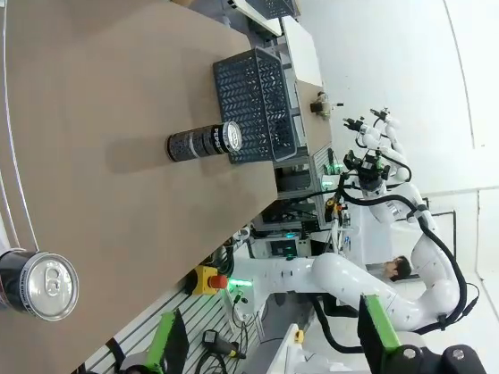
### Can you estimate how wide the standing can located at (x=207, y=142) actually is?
5.3 cm

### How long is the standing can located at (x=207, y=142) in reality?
14.7 cm

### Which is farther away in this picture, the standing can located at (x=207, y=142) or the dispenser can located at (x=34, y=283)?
The standing can

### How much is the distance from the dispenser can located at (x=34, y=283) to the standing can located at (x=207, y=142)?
41.5 cm

